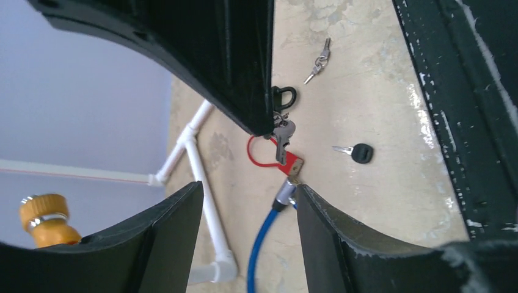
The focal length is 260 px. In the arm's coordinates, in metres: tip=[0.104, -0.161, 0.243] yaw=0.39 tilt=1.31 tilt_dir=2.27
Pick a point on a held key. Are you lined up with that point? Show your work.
Held key: at (283, 135)
Going straight down, the gripper lands at: (408, 214)
Offset right in the picture ~ 0.012 m, after correcting for the viewing angle (in raw pixels, the point is left of the landing spot)
Offset up in the picture ~ 0.035 m
Picture right, in the arm's axes = (cos(yaw), sin(yaw)) = (cos(0.39), sin(0.39)) = (0.925, 0.380)
Picture up, in the arm's axes = (-sin(yaw), cos(yaw)) = (-0.380, 0.925)
Move = offset right * picture right + offset up * picture up = 0.012 * (0.925, 0.380) + 0.035 * (-0.380, 0.925) = (-0.002, 0.037) m
New position = tip + move = (0.104, -0.161) + (-0.002, 0.037) = (0.102, -0.124) m
Distance to move = sqrt((-0.002)**2 + 0.037**2) = 0.037 m
Lined up (within 0.02 m)? 0.037 >= 0.02, so no
